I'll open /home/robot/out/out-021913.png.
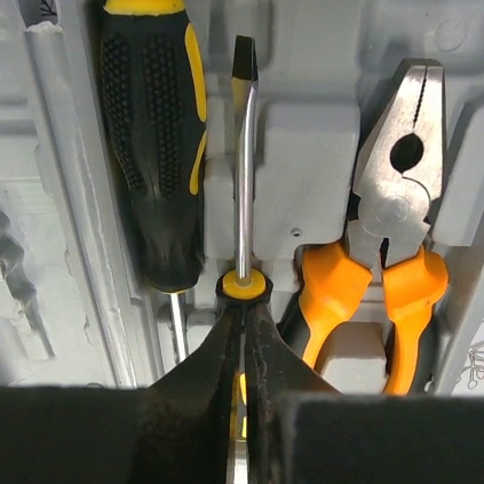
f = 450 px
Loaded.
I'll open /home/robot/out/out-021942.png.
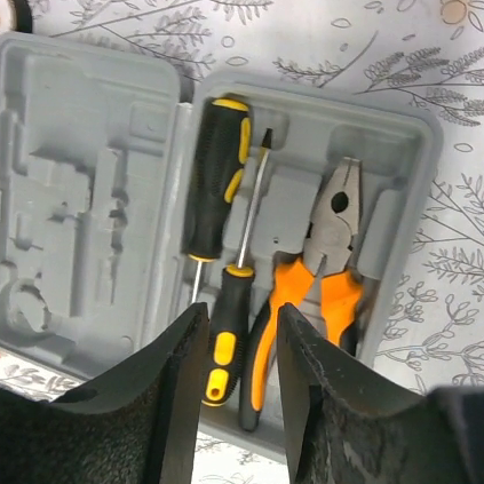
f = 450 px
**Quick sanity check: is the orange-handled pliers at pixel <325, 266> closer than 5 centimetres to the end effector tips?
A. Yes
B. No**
B.

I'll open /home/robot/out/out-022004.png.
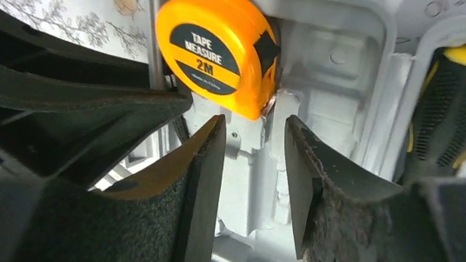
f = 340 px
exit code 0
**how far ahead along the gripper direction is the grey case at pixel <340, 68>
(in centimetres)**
2.2 centimetres.

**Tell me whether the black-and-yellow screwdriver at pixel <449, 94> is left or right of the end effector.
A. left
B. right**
B.

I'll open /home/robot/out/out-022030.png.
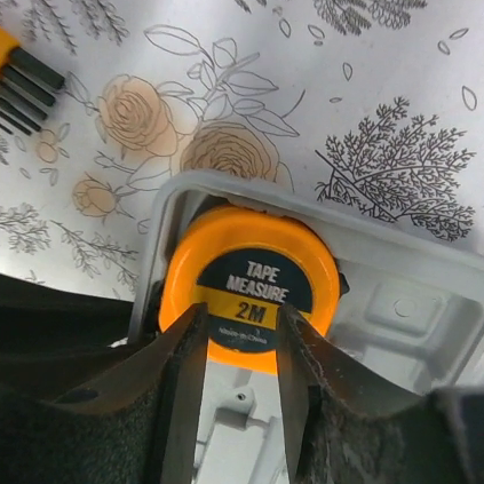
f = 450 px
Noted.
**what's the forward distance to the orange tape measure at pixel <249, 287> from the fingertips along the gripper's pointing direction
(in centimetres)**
0.5 centimetres.

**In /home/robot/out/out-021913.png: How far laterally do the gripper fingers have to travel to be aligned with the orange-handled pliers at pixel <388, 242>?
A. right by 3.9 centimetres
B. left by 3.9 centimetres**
A.

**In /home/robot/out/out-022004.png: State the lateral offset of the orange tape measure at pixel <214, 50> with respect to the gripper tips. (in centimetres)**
Left by 1.8 centimetres.

